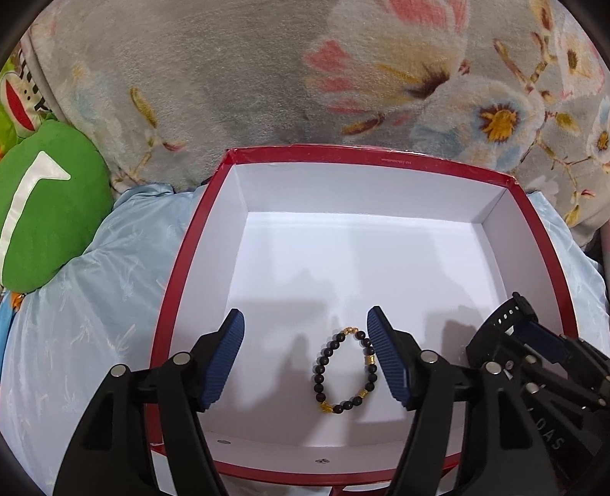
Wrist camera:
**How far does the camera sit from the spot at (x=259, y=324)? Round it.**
About 20 cm from the camera.

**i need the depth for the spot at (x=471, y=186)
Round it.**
Somewhere near 21 cm.

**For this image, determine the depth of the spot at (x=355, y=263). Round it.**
The spot at (x=355, y=263) sits about 24 cm away.

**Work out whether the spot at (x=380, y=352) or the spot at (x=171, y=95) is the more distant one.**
The spot at (x=171, y=95) is the farther one.

